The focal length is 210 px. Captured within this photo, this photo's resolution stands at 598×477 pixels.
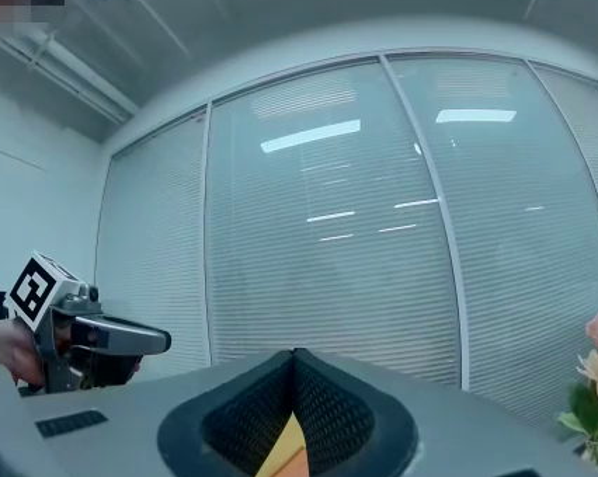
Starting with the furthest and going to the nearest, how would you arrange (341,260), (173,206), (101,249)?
(101,249), (173,206), (341,260)

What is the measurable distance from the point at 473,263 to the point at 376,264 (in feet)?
1.307

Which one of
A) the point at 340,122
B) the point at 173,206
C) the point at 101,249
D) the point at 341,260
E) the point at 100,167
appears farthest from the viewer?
the point at 100,167

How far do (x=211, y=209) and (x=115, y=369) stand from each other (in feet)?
3.147

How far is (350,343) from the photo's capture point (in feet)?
2.520

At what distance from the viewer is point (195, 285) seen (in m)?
0.983

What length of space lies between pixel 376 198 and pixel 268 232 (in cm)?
49.1

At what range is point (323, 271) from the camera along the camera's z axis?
853 mm

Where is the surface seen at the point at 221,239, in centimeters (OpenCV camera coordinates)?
(-38.1, 0.2, 99.8)

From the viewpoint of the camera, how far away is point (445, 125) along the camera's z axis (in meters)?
0.837

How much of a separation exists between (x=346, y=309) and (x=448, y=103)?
1132mm

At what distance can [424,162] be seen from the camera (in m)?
0.831

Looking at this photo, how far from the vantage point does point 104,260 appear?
1201 millimetres

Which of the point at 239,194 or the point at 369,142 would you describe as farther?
the point at 239,194

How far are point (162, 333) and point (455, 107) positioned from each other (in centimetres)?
137.7

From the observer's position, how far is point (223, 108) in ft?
3.894

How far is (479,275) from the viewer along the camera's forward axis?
0.687 meters

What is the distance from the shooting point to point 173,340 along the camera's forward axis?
3.137 ft

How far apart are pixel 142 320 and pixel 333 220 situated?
3.978 ft

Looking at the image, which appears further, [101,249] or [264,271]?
[101,249]

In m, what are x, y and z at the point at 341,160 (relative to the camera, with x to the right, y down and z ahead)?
(0.195, -0.355, 0.928)

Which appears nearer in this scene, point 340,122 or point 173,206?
point 340,122

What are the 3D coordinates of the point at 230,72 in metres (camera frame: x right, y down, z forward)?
(-0.467, -1.174, 1.236)
